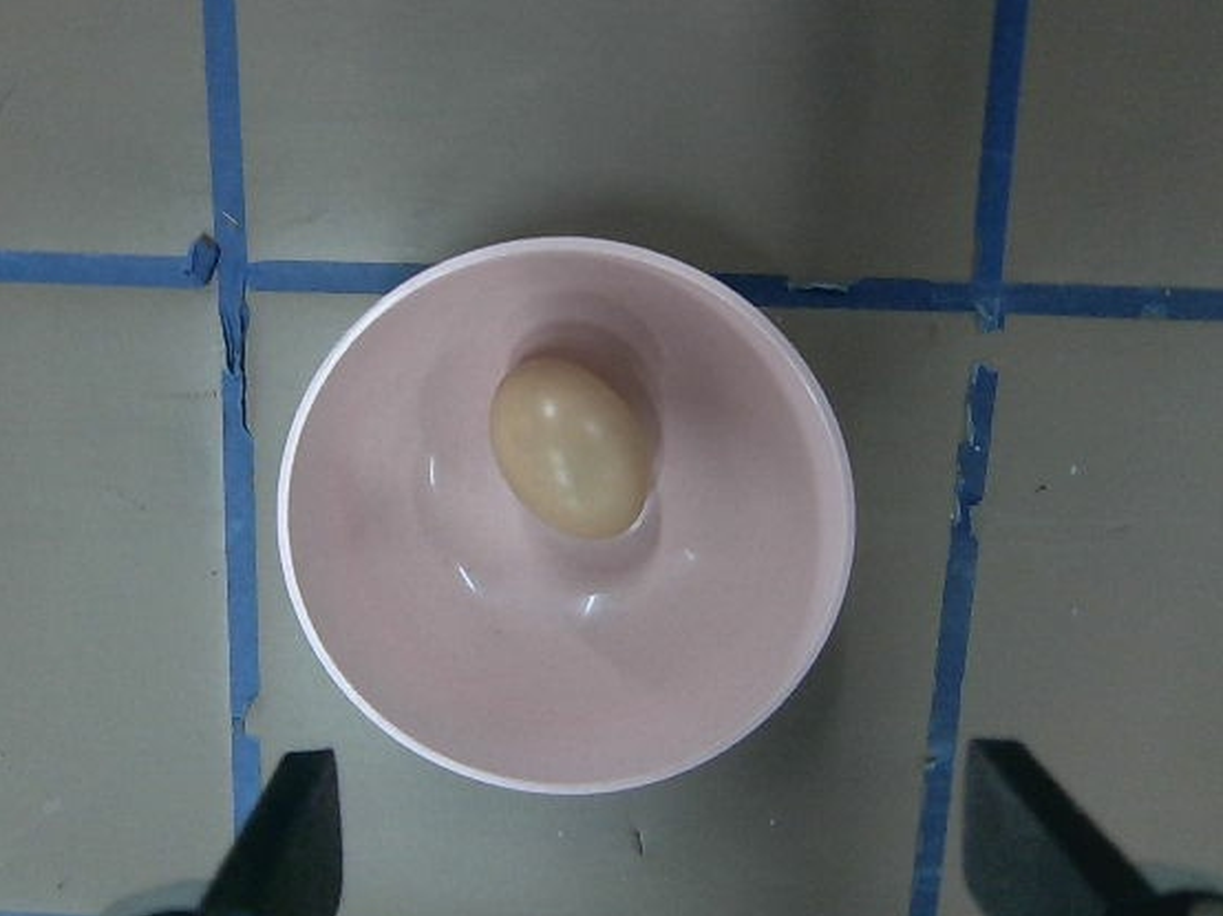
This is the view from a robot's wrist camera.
Prompt: Set the gripper width for the pink bowl: how wide is it? Give it in inches.
Response: 5.9

Prompt: Give the depth of the pink bowl relative to the camera. Give it in inches.
Response: 12.4

